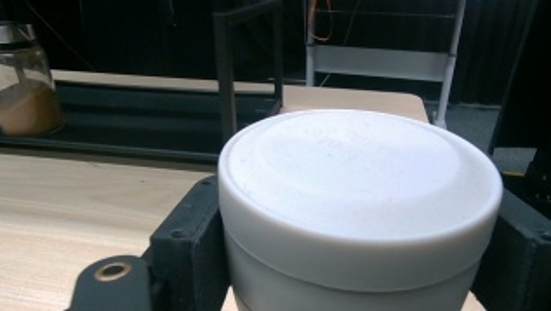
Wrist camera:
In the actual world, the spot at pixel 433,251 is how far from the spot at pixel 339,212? about 0.6 inches
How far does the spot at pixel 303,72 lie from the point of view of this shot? about 83.7 inches
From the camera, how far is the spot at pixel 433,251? about 2.3 inches
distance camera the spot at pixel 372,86 about 80.9 inches
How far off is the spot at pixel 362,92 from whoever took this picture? about 24.4 inches
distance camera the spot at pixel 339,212 about 2.5 inches
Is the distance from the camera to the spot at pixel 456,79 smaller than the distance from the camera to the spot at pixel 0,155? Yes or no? no
